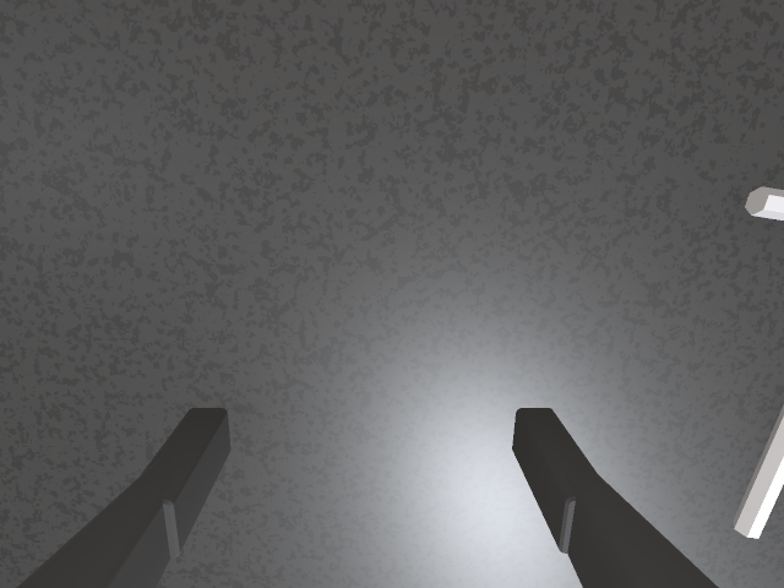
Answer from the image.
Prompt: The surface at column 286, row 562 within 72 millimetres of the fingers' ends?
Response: Yes

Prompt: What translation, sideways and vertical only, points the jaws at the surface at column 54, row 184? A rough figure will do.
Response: Left: 67 millimetres, up: 57 millimetres

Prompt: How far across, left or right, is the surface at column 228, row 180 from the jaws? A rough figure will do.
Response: Left: 30 millimetres

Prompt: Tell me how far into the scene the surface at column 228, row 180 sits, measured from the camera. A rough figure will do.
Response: Approx. 99 millimetres

